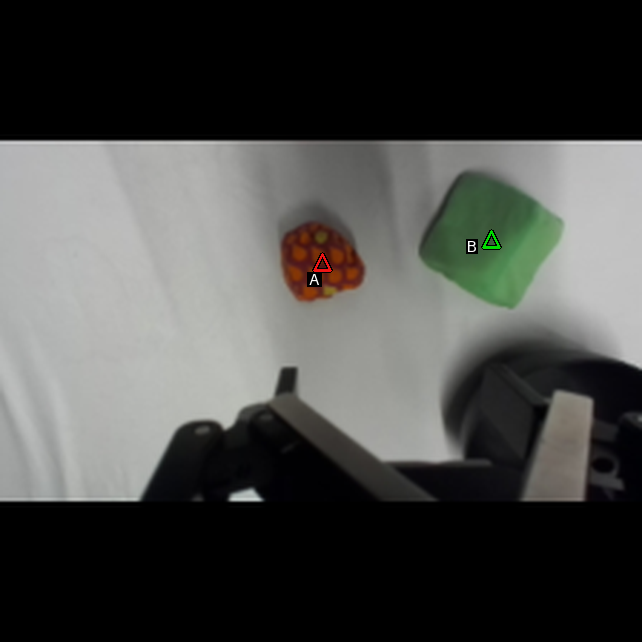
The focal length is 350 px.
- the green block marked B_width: 94 mm
